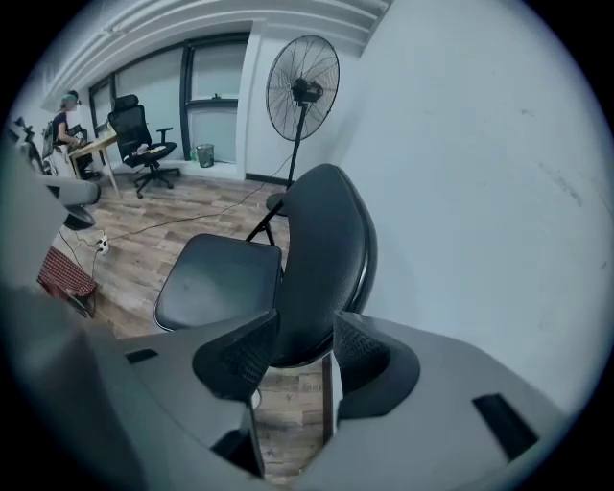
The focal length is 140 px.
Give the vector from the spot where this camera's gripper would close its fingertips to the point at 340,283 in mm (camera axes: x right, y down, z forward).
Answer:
(42, -11, 36)

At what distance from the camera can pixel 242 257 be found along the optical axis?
51.9 cm

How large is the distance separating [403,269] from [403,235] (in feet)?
0.313

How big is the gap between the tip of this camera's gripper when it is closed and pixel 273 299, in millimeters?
380

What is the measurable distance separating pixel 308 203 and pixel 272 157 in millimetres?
1588

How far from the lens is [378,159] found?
0.516 m

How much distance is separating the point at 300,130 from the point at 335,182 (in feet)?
3.603

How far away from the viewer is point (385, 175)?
46.6cm

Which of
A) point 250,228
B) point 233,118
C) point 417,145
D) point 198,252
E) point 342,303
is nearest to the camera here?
point 342,303

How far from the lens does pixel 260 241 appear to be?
1.122m

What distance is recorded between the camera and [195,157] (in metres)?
1.589

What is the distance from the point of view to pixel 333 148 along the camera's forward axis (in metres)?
1.254

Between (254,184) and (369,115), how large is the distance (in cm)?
146.2

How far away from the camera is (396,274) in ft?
1.165

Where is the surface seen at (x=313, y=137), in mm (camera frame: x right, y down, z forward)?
(80, -1129, 1366)

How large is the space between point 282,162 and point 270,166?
0.533 feet

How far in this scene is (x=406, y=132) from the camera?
0.353 metres

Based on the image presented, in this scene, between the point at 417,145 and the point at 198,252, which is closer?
the point at 417,145

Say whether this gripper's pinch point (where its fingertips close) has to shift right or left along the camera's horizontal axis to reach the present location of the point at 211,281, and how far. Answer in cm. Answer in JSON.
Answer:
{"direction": "left", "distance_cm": 30.7}

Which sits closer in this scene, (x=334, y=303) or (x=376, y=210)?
(x=334, y=303)

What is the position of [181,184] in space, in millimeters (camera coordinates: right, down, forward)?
(-1524, -707, 1390)

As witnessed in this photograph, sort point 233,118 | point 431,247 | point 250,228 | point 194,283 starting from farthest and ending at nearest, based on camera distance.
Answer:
point 233,118
point 250,228
point 194,283
point 431,247

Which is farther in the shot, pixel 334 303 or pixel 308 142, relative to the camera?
pixel 308 142

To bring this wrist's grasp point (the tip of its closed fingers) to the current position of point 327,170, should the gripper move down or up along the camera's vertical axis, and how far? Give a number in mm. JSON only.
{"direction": "up", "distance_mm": 206}

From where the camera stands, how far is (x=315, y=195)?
0.912 feet

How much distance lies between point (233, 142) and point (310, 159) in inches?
41.58

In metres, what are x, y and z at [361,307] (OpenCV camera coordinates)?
(0.051, 0.061, 0.123)
